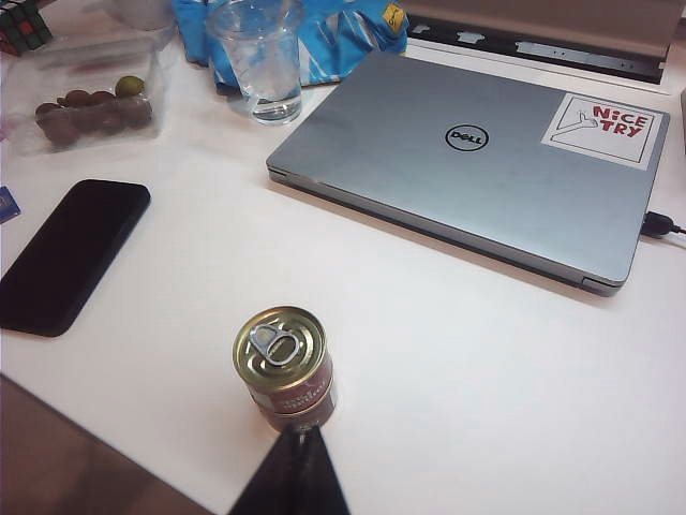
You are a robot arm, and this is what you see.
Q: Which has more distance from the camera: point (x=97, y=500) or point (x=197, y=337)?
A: That would be point (x=197, y=337).
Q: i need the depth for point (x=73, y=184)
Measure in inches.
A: It's about 19.5 inches away.
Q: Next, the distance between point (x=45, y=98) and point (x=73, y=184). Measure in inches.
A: I get 7.5 inches.
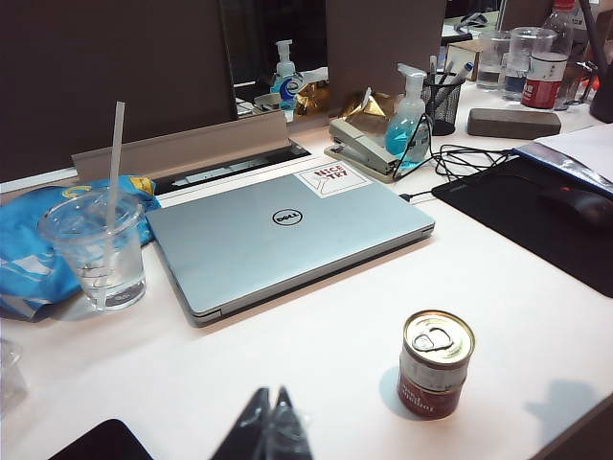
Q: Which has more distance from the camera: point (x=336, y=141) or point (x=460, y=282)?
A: That would be point (x=336, y=141).
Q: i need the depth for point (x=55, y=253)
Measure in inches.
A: It's about 19.7 inches away.
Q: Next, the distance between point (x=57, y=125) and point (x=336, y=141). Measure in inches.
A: I get 17.5 inches.
